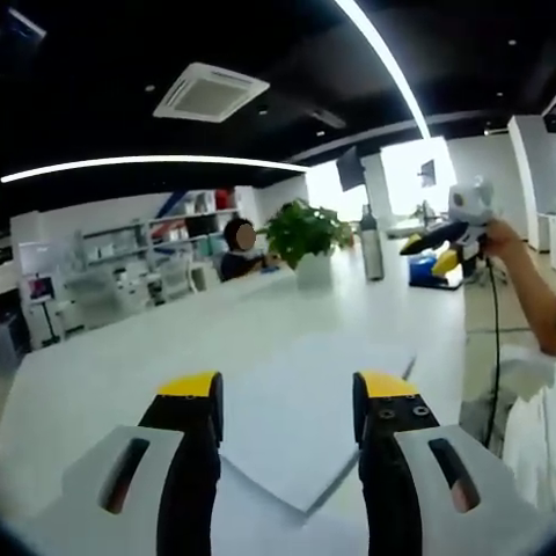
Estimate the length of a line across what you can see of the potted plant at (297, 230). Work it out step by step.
Physical size ≈ 27.8 cm
Edges: (278, 211), (329, 261)
Size in the image = √((329 − 278)² + (261 − 211)²) = 71 px
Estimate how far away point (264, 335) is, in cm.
57.0
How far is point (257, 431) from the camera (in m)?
0.257
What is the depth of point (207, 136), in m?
3.563
